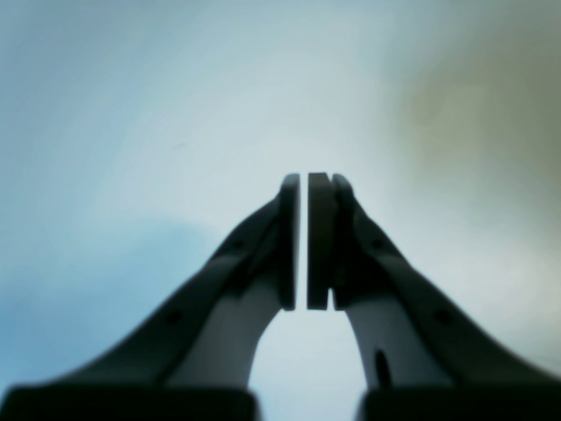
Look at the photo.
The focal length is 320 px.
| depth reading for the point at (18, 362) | 19.9 cm. |
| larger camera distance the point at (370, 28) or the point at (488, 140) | The point at (370, 28). |
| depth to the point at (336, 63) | 22.0 cm. |
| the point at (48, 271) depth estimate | 21.0 cm. |
